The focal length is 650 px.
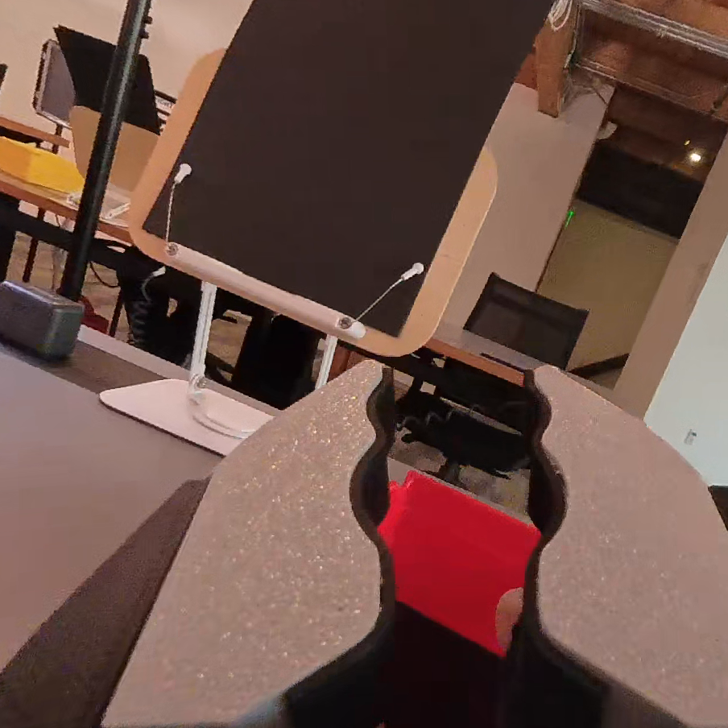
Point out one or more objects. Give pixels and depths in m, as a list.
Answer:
- red bin [457, 543]: 0.439 m
- black board [356, 141]: 0.676 m

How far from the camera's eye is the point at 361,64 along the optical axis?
0.69 m

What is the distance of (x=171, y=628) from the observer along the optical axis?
0.07 meters

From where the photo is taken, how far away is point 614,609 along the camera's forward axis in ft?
0.23

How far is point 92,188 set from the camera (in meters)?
1.82

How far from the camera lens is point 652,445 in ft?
0.31
